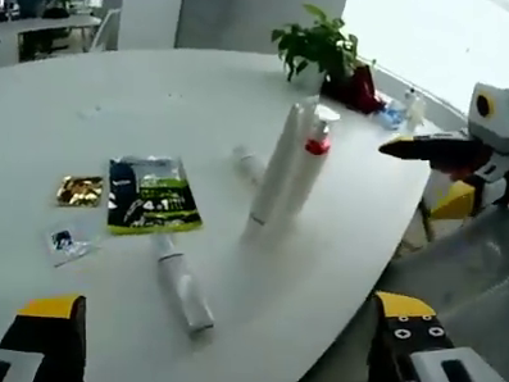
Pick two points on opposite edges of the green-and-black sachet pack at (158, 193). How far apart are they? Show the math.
True size ≈ 11.7 cm
Endpoints: (107, 197), (191, 192)
Size in pixels = √((191 - 107)² + (197 - 192)²) = 84 px
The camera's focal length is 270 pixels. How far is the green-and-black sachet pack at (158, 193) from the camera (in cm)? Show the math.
Depth = focal length · true size / size in pixels = 270 · 11.7 / 84 = 37.6 cm
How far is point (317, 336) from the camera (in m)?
0.240
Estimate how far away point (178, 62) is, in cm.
100.8
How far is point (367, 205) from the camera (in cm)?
45.7
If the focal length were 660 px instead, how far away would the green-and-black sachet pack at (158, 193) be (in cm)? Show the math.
Depth = focal length · true size / size in pixels = 660 · 11.7 / 84 = 91.9 cm
